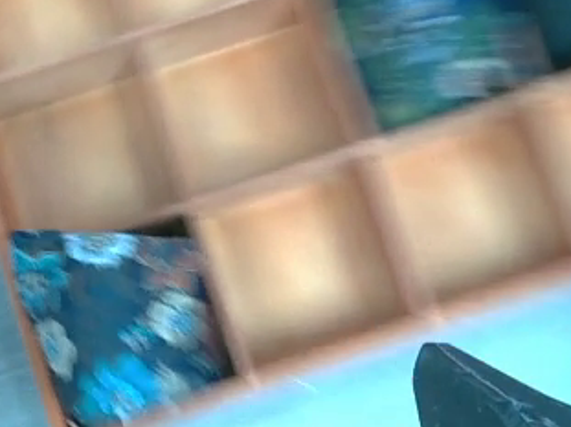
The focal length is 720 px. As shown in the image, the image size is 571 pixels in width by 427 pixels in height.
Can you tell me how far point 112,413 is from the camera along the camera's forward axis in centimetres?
28.5

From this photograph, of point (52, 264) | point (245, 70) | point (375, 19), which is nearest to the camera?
point (52, 264)

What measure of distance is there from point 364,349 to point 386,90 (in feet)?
0.387

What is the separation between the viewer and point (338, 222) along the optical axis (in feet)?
1.231

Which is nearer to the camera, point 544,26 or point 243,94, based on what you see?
point 544,26

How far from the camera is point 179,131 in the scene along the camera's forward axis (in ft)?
1.234

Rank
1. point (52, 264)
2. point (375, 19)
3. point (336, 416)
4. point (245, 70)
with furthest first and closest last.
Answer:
point (245, 70)
point (336, 416)
point (375, 19)
point (52, 264)

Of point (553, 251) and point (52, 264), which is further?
point (553, 251)

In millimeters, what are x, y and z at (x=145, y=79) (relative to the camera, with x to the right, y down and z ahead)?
(-72, -69, 372)

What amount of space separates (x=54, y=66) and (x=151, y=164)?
6.8 centimetres

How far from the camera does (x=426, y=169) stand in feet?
1.261

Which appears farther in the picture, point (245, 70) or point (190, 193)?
point (245, 70)

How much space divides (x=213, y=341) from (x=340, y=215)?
10.6 centimetres

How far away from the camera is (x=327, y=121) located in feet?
1.260

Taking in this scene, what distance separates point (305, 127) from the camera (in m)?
0.383

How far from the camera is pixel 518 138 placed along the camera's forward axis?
0.389m

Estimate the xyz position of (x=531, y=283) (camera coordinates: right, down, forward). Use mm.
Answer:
(114, 33, 345)

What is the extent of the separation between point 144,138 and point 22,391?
0.470 ft

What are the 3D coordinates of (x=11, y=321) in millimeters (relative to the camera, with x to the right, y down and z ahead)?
(-139, 55, 353)

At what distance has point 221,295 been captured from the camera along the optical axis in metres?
0.311

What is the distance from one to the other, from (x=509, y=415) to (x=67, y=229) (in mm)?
294

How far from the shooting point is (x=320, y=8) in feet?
1.165

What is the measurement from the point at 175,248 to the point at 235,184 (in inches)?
2.71
